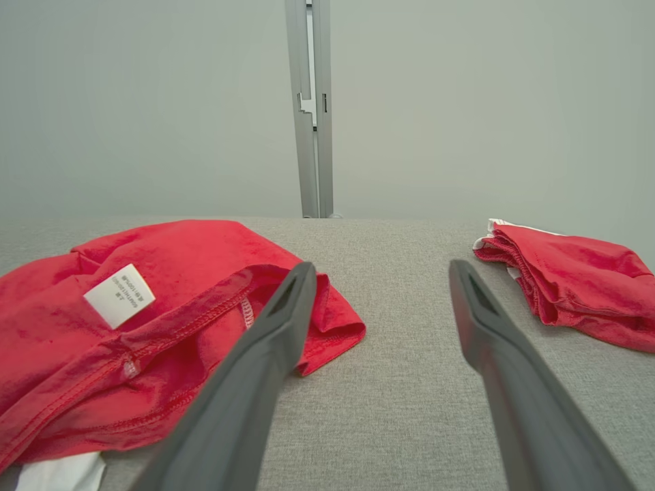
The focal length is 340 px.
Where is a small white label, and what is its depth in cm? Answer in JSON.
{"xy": [119, 297], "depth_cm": 19.4}
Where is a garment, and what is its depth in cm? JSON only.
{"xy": [59, 386], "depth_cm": 17.3}
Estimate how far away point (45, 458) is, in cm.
17.6
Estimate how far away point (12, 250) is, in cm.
37.9
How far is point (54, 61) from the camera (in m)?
0.635
